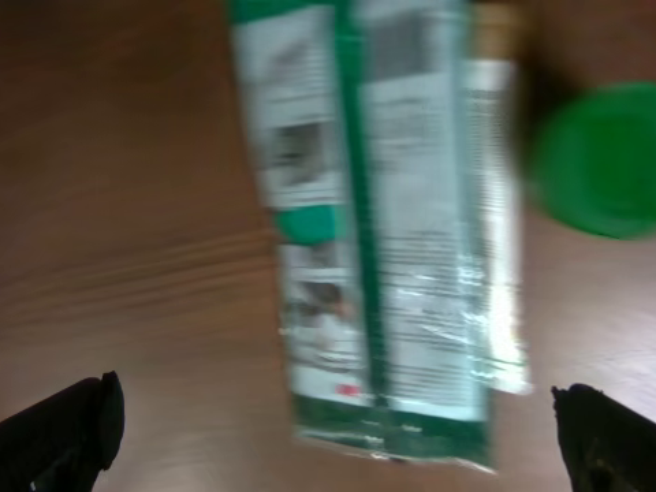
point (439, 196) or point (151, 133) in front = Point (439, 196).
point (515, 40) z-depth = 9.2 inches.
foreground pick, point (487, 122) vs point (537, 351) = Point (487, 122).
depth of point (446, 373) = 10.9 inches.
point (97, 263) observed depth = 13.2 inches.
line length point (537, 351) to point (97, 263) = 12.6 inches.
